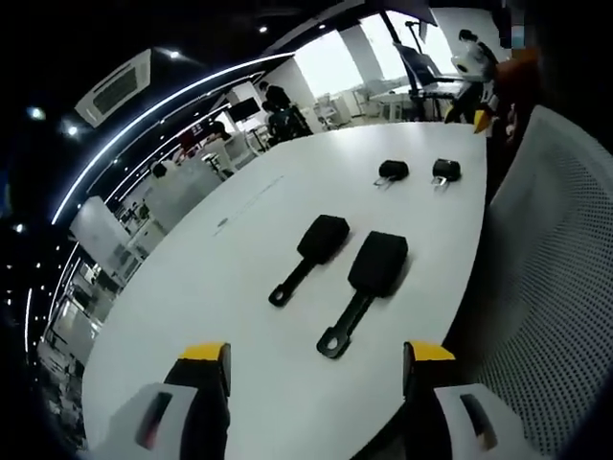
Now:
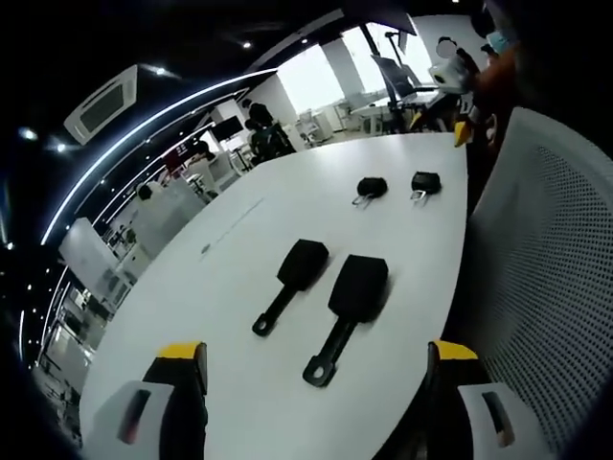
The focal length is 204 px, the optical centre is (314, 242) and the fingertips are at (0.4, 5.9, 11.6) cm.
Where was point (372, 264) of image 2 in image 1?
[392, 241]
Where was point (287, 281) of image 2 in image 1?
[307, 254]
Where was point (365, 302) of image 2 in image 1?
[384, 277]
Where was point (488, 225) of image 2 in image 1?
[504, 216]
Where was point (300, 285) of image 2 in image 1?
[319, 258]
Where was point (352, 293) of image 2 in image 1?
[372, 268]
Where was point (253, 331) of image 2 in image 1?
[269, 301]
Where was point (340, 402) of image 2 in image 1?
[352, 375]
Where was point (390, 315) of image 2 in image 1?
[408, 292]
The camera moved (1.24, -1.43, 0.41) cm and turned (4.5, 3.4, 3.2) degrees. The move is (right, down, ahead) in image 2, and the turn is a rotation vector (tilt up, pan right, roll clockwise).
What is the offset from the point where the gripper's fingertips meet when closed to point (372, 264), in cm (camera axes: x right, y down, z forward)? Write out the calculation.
In image 1: (392, 241)
Lens distortion: too large to triangulate
Depth: about 22.7 cm
Right of the camera: about 6.6 cm
Down from the camera: about 2.5 cm
From the fingertips = (right, down, depth) - fingertips = (6.6, 2.5, 22.7) - (0.4, 5.9, 11.6) = (6.2, -3.4, 11.1) cm
Between the fingers? no
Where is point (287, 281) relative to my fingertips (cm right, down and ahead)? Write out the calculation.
In image 1: (307, 254)
Lens distortion: too large to triangulate
Depth: about 28.0 cm
Right of the camera = (x - centre x) * depth / focal length = (287 - 314) * 28.0 / 204 = -3.7 cm
Down from the camera = (y - centre y) * depth / focal length = (281 - 242) * 28.0 / 204 = 5.4 cm
From the fingertips = (right, down, depth) - fingertips = (-3.7, 5.4, 28.0) - (0.4, 5.9, 11.6) = (-4.1, -0.5, 16.4) cm
Between the fingers? no
